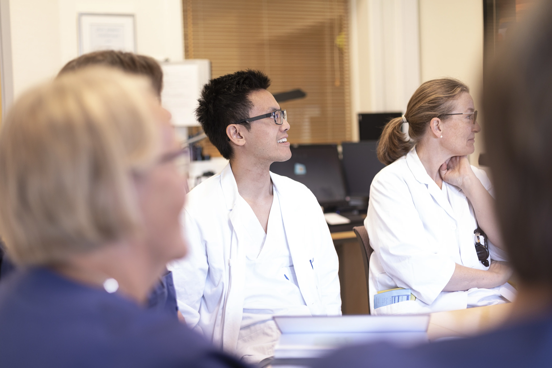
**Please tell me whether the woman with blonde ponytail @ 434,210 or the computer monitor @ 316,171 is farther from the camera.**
The computer monitor is deeper.

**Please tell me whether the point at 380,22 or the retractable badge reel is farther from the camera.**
The point at 380,22 is deeper.

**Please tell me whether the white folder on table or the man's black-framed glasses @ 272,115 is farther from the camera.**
The man's black-framed glasses is deeper.

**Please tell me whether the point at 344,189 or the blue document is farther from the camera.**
The point at 344,189 is deeper.

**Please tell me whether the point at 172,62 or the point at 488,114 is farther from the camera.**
The point at 172,62 is deeper.

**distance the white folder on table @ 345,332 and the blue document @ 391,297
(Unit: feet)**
It comes to 2.3 feet.

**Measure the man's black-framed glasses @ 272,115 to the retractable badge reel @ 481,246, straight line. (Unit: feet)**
It comes to 2.4 feet.

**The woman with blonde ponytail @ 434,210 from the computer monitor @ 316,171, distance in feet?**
Somewhere around 3.7 feet.

